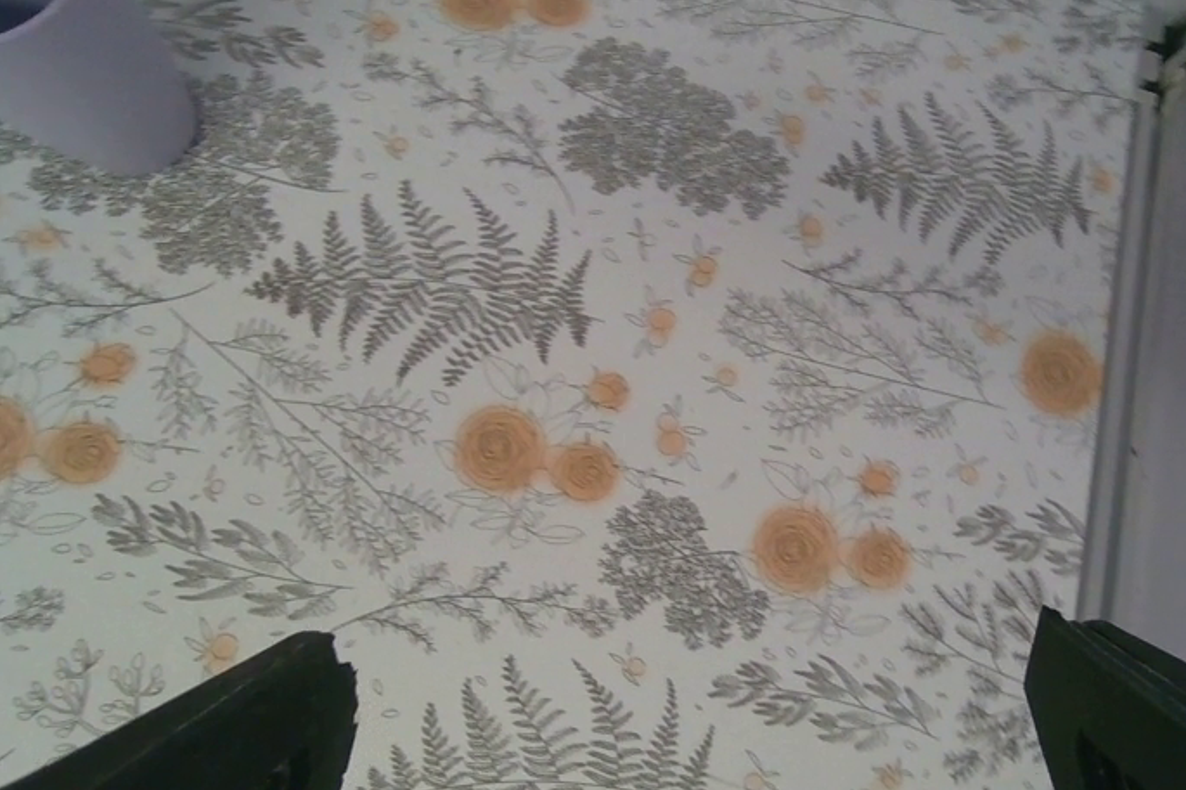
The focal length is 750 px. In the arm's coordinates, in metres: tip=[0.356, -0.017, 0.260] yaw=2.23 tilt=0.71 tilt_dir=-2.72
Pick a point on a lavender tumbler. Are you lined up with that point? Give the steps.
Lavender tumbler: pixel (64, 61)
Where the gripper would land if it went straight down: (608, 614)
Offset right in the picture ≈ -0.201 m
Offset up in the picture ≈ 0.193 m
Picture right, in the arm's axes = (cos(yaw), sin(yaw)) = (cos(2.23), sin(2.23)) = (-0.612, 0.790)
Picture up, in the arm's axes = (-sin(yaw), cos(yaw)) = (-0.790, -0.612)
Move = offset right · picture right + offset up · picture up = -0.201 · (-0.612, 0.790) + 0.193 · (-0.790, -0.612) = (-0.029, -0.277) m
New position = tip + move = (0.356, -0.017) + (-0.029, -0.277) = (0.327, -0.294) m
Length of the move = √((-0.029)² + (-0.277)²) = 0.279 m
Lined up (within 0.02 m)? 0.279 ≥ 0.02, so no
